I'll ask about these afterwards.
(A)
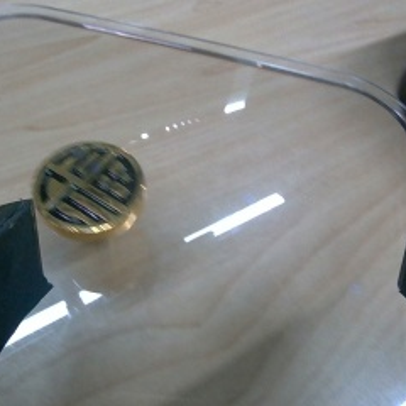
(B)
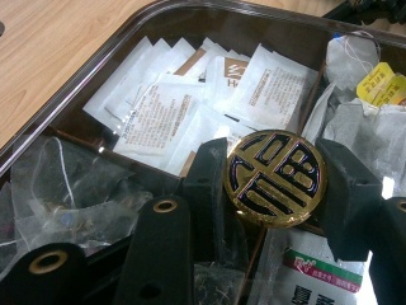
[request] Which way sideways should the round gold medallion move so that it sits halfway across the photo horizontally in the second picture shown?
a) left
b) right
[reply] a)
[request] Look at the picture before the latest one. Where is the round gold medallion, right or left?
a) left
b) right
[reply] a)
